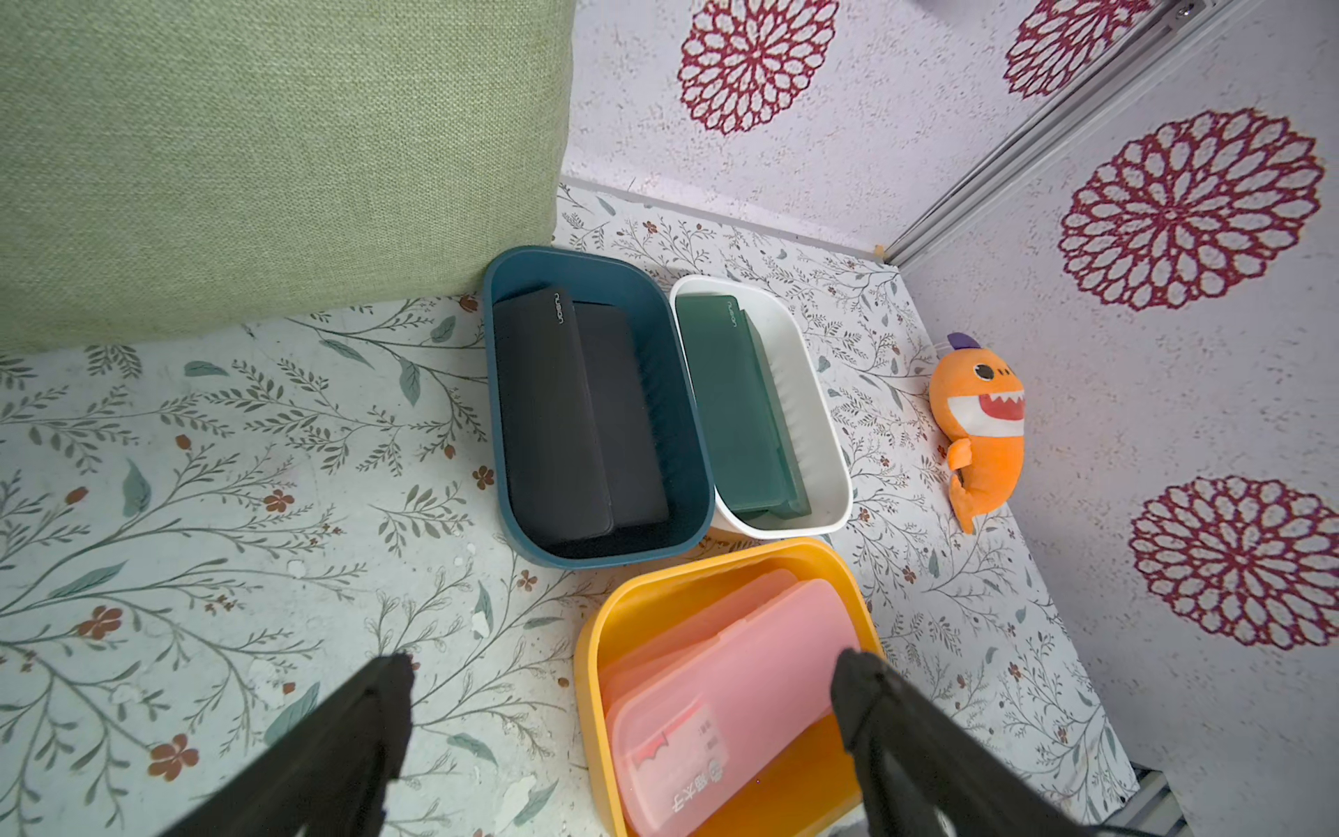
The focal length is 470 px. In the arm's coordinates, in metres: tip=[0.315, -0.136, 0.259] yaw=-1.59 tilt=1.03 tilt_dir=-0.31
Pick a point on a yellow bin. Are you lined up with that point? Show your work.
Yellow bin: pixel (797, 797)
Spot straight below the gripper: (465, 682)
Offset right in the image ≈ 0.218 m
Offset up in the image ≈ -0.065 m
Image right, in the arm's axes = (cos(yaw), sin(yaw)) = (cos(-1.59), sin(-1.59)) = (-0.019, -1.000)
Image up, in the arm's axes = (-sin(yaw), cos(yaw)) = (1.000, -0.019)
Move = offset right * image right + offset up * image up = 0.218 * (-0.019, -1.000) + (-0.065) * (1.000, -0.019) = (-0.069, -0.217) m
New position = tip + move = (0.315, -0.136) + (-0.069, -0.217) = (0.246, -0.353) m
Length of the move = sqrt((-0.069)^2 + (-0.217)^2) = 0.228 m
Lined up (within 0.02 m)? 0.228 >= 0.02, so no
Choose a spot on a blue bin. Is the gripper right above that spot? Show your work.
Blue bin: pixel (602, 280)
Spot straight below the gripper: (465, 682)
Offset right in the image ≈ 0.060 m
Offset up in the image ≈ 0.296 m
Image right, in the arm's axes = (cos(yaw), sin(yaw)) = (cos(-1.59), sin(-1.59)) = (-0.019, -1.000)
Image up, in the arm's axes = (-sin(yaw), cos(yaw)) = (1.000, -0.019)
Move = offset right * image right + offset up * image up = 0.060 * (-0.019, -1.000) + 0.296 * (1.000, -0.019) = (0.295, -0.066) m
New position = tip + move = (0.315, -0.136) + (0.295, -0.066) = (0.610, -0.202) m
Length of the move = sqrt(0.295^2 + (-0.066)^2) = 0.302 m
Lined up (within 0.02 m)? 0.302 >= 0.02, so no
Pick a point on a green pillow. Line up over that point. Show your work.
Green pillow: pixel (262, 158)
Spot straight below the gripper: (465, 682)
Offset right in the image ≈ -0.142 m
Offset up in the image ≈ 0.196 m
Image right, in the arm's axes = (cos(yaw), sin(yaw)) = (cos(-1.59), sin(-1.59)) = (-0.019, -1.000)
Image up, in the arm's axes = (-sin(yaw), cos(yaw)) = (1.000, -0.019)
Move = offset right * image right + offset up * image up = -0.142 * (-0.019, -1.000) + 0.196 * (1.000, -0.019) = (0.199, 0.138) m
New position = tip + move = (0.315, -0.136) + (0.199, 0.138) = (0.514, 0.002) m
Length of the move = sqrt(0.199^2 + 0.138^2) = 0.242 m
Lined up before moving (within 0.02 m)? 0.242 >= 0.02, so no
